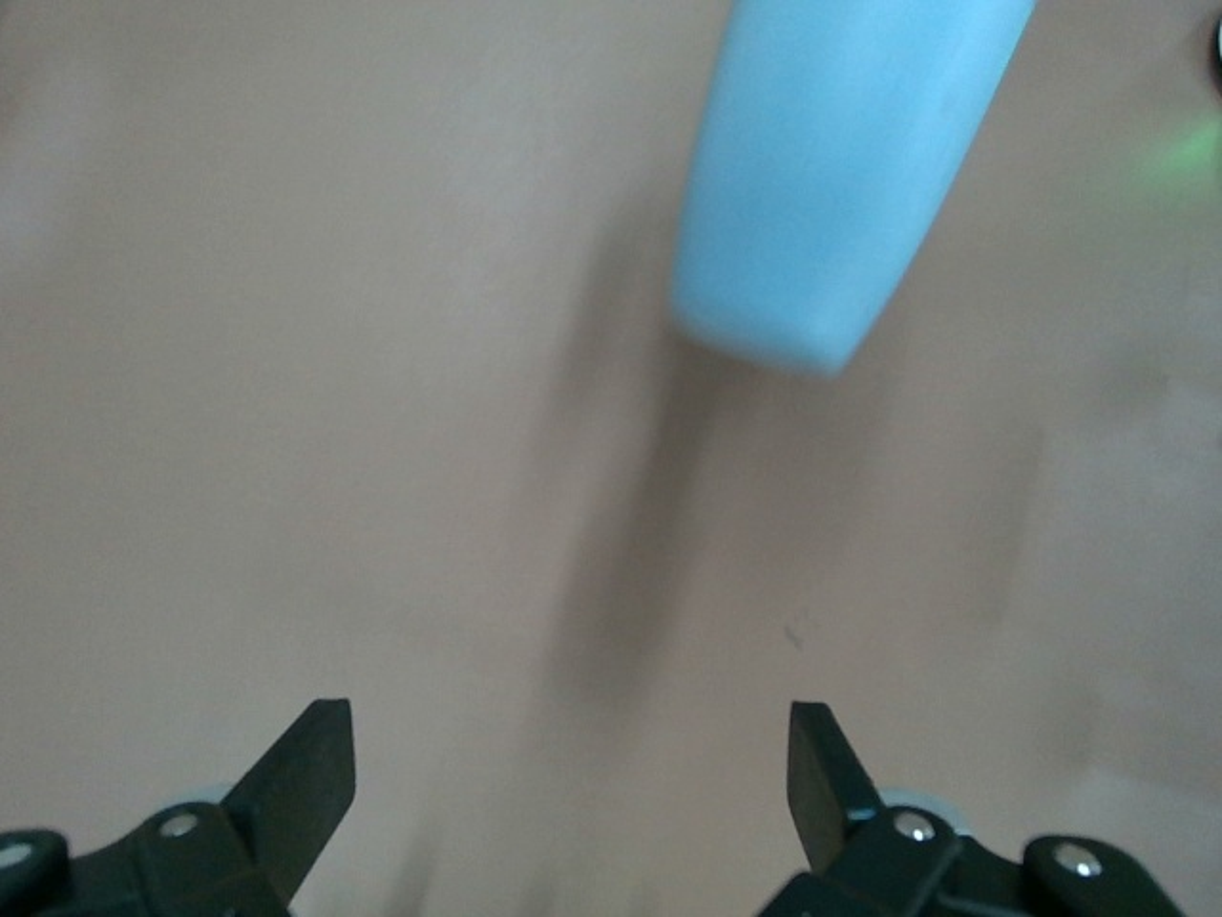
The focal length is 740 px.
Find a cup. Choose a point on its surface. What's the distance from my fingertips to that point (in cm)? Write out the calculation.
Where the fingertips would meet: at (570, 746), depth ~ 16.4 cm
Cup: at (839, 172), depth ~ 26.7 cm
Ahead = object depth - fingertip depth = 26.7 - 16.4 = 10.3 cm
Right of the fingertips ~ 9.1 cm
Down from the fingertips ~ -16.9 cm
Straight-line distance = sqrt(ahead**2 + right**2 + down**2) = sqrt(10.3**2 + 9.1**2 + (-16.9)**2) = 21.8 cm
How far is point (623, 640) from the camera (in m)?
0.529
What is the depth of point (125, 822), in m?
0.453
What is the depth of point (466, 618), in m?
0.508
